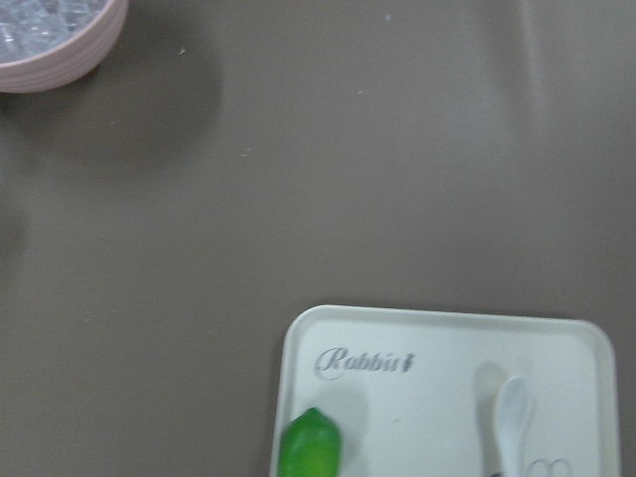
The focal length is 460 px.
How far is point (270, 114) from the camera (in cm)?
45.0
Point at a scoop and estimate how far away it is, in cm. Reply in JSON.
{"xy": [515, 401], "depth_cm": 41.5}
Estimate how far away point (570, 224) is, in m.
0.466
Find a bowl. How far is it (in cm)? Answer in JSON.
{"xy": [54, 69], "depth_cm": 35.7}
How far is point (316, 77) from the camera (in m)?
0.466
